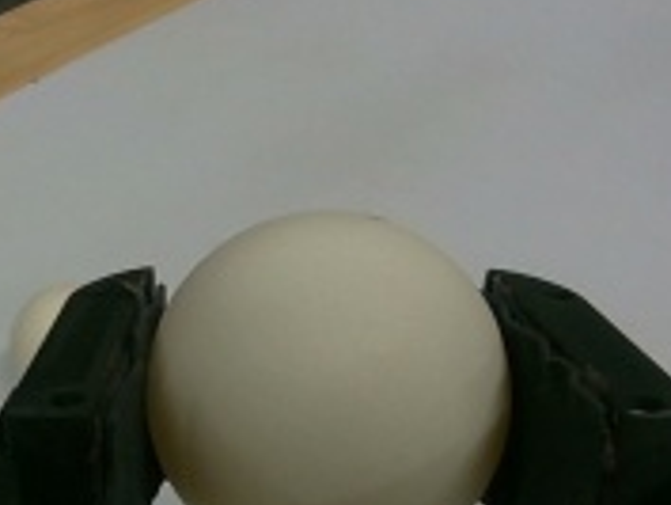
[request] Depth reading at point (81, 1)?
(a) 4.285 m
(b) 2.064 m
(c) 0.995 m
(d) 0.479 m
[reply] d
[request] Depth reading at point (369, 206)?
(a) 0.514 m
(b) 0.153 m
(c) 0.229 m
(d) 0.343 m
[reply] d
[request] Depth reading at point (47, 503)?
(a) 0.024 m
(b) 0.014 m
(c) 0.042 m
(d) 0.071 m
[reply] d
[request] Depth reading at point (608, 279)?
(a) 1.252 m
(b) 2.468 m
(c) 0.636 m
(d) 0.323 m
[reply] d
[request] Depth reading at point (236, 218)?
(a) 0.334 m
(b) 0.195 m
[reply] a
